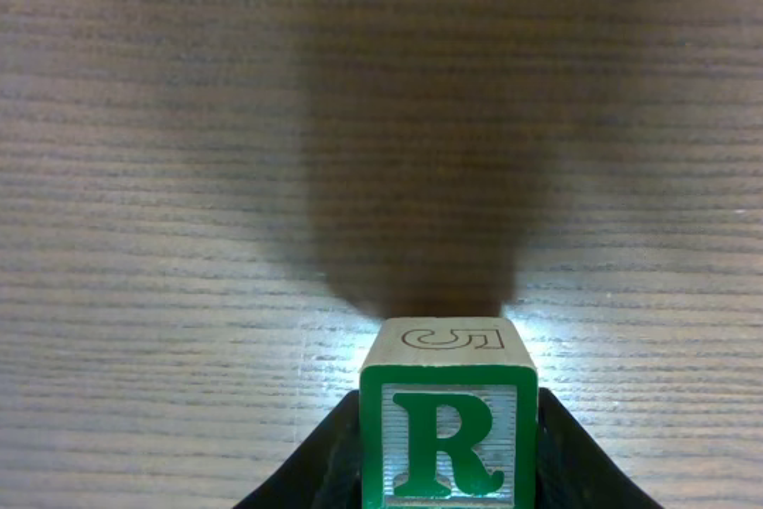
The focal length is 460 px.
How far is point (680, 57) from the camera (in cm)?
9.6
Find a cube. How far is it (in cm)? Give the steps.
Pixel: (447, 403)
Opposite edges: (361, 413), (536, 413)
Span in pixels = 536 - 361 = 175 px
True span ~ 2.9 cm
Distance = focal length * true span / span in pixels = 460 * 2.9 / 175 = 7.6 cm
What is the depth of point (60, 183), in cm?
10.3
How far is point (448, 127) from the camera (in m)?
0.101
